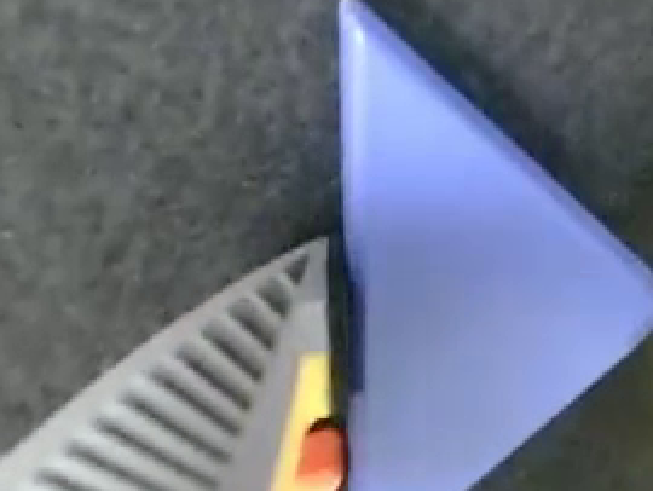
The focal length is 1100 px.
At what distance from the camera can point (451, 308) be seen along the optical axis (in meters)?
0.12

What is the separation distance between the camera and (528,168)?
111 millimetres

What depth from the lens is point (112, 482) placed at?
93 millimetres

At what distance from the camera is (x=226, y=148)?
113 millimetres

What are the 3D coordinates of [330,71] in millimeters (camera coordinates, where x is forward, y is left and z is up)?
(109, 0, 17)

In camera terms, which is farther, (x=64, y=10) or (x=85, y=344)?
(x=85, y=344)

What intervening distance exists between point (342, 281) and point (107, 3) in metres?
0.04

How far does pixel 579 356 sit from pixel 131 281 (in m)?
0.05

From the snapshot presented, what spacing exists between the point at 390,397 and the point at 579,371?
0.068 feet

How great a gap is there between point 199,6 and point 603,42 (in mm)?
40

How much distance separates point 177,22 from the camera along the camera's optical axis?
0.11 metres

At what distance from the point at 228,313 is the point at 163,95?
2.3 cm

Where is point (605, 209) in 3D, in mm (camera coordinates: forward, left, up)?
(115, -30, 4)

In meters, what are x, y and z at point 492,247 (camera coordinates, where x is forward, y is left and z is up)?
(0.114, -0.017, 0.000)

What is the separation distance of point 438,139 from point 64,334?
1.89 inches

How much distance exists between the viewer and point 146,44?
0.354 feet

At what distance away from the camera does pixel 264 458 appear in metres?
0.10

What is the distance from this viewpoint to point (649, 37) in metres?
0.11

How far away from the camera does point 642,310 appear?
117 mm
